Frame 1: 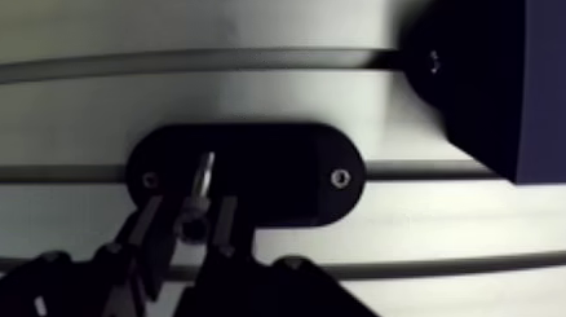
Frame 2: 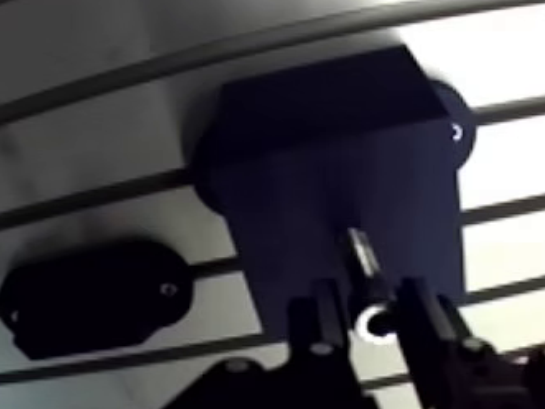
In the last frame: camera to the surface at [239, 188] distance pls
7.6 inches
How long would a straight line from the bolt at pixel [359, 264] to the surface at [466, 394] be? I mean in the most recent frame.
2.9 inches
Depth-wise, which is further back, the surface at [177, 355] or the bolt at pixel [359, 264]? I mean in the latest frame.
The surface at [177, 355]
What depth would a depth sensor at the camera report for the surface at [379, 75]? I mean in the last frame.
8.6 inches
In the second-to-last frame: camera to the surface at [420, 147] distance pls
8.6 inches
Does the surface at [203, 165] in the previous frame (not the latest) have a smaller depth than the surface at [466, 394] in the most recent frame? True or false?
False
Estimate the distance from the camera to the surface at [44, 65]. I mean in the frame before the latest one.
8.4 inches
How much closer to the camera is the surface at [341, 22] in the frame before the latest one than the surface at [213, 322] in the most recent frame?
4.3 inches
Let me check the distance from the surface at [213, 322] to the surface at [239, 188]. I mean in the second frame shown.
5.5 inches
